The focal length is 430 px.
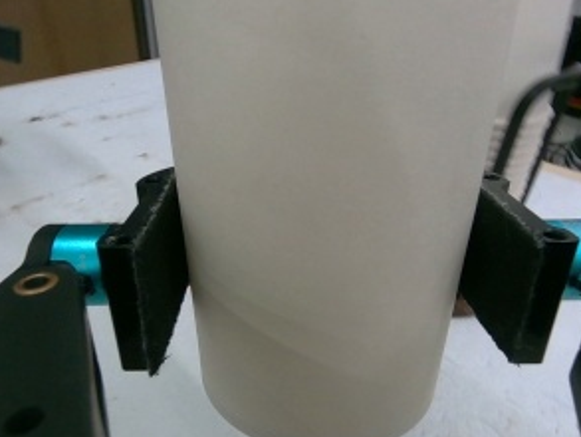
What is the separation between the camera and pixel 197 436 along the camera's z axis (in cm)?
17.7

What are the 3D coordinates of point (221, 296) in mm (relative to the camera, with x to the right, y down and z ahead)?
(-13, 15, 83)

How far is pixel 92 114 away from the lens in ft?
1.60

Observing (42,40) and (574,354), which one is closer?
(574,354)

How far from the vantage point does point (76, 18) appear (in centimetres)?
169.0

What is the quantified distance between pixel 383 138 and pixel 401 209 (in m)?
0.01

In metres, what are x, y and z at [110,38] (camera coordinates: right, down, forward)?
(-0.766, -0.762, 1.808)

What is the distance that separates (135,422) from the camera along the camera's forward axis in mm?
181

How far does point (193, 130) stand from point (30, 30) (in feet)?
6.34

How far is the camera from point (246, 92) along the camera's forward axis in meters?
0.06

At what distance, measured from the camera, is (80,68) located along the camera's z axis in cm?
177.5

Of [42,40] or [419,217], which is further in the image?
[42,40]

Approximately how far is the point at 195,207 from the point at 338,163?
0.03 meters

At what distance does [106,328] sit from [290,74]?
0.669 ft

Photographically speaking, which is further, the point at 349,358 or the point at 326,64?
the point at 349,358

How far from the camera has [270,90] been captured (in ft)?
0.20

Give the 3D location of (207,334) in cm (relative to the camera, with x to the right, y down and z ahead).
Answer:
(-1.8, 2.5, 9.1)

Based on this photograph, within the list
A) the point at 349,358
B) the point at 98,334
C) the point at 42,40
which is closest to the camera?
the point at 349,358

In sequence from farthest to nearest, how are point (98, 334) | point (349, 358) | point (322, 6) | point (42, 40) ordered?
point (42, 40), point (98, 334), point (349, 358), point (322, 6)

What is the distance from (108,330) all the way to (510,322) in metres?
0.20

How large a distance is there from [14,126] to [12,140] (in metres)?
0.04

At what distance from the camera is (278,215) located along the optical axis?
69 millimetres

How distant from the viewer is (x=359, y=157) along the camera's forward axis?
0.212 feet
